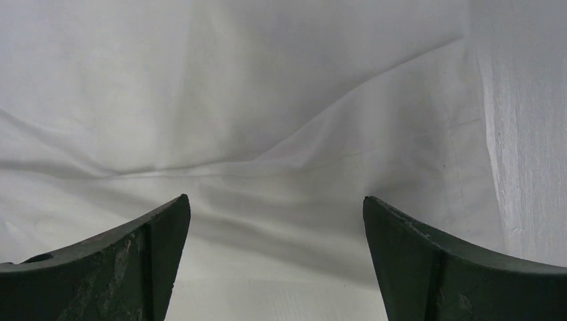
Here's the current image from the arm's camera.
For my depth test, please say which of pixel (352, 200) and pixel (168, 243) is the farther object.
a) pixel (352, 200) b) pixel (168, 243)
a) pixel (352, 200)

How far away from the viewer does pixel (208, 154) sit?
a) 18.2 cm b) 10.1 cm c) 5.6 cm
a) 18.2 cm

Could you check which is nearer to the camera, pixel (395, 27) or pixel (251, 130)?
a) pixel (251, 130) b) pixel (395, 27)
b) pixel (395, 27)

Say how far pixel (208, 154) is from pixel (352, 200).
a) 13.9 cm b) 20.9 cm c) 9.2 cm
c) 9.2 cm

